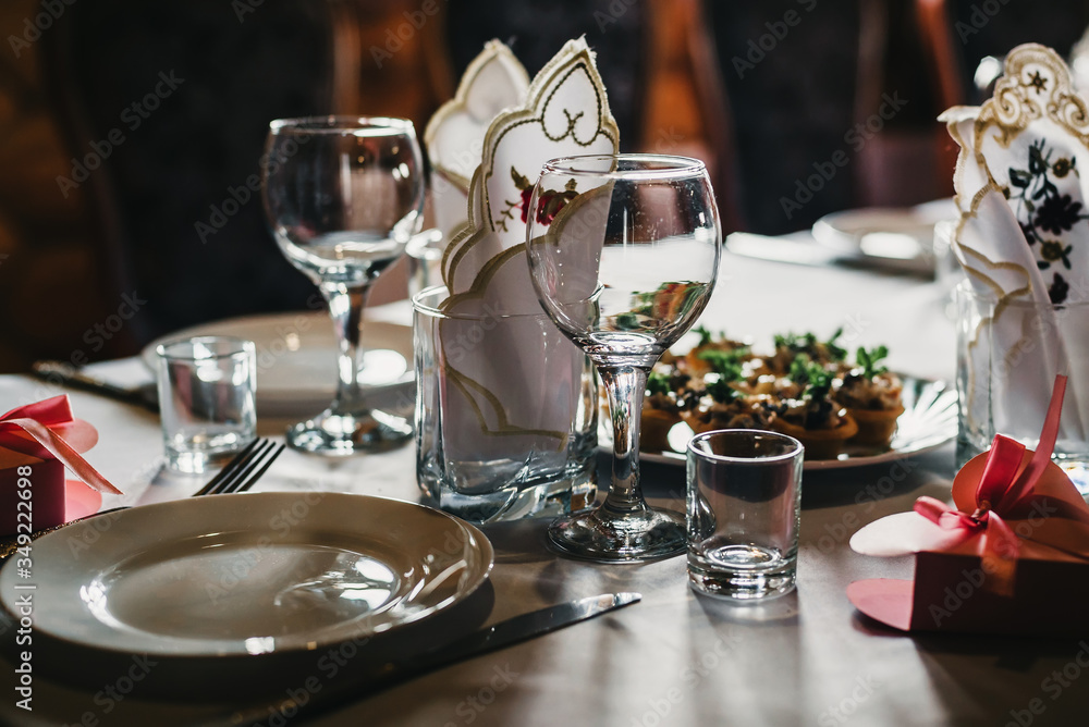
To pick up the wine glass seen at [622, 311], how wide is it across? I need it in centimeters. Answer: About 6.4 centimeters.
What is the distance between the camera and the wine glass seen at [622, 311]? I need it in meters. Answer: Estimated at 0.713 meters.
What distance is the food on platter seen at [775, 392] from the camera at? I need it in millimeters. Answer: Roughly 876 millimeters from the viewpoint.
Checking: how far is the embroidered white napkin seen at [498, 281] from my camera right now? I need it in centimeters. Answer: It's roughly 77.0 centimeters from the lens.
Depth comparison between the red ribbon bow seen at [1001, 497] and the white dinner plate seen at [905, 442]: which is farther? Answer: The farther one is the white dinner plate.
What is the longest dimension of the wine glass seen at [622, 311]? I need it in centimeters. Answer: It comes to about 16.3 centimeters.
